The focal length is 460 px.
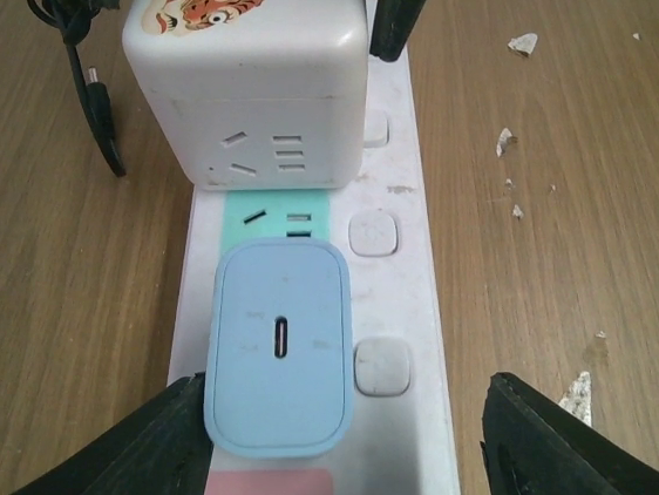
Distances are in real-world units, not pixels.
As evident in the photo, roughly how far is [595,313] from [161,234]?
0.166 meters

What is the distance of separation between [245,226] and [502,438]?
9.6cm

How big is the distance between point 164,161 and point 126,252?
0.141 ft

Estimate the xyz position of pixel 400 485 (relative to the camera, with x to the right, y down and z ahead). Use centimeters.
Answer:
(1.8, 5.9, 11.5)

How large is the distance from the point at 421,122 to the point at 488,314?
0.296ft

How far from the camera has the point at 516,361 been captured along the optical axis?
15.7 centimetres

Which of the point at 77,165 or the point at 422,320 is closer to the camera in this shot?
the point at 422,320

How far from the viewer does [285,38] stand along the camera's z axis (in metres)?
0.099

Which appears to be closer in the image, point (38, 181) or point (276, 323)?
point (276, 323)

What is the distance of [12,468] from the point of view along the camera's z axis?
0.145 metres

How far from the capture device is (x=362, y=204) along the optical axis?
0.149m

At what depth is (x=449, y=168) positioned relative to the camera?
0.192 metres

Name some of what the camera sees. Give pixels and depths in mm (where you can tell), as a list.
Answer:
- light blue plug [278,346]: 88 mm
- thin black cable [95,102]

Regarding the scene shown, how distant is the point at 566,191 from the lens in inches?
7.36

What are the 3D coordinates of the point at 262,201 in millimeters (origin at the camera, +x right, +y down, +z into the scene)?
(-22, -15, 150)

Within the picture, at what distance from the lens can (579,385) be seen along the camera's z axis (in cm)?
15.4

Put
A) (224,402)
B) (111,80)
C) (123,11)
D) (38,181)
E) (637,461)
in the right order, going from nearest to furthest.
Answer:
(637,461), (224,402), (38,181), (111,80), (123,11)

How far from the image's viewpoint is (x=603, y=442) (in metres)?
0.066
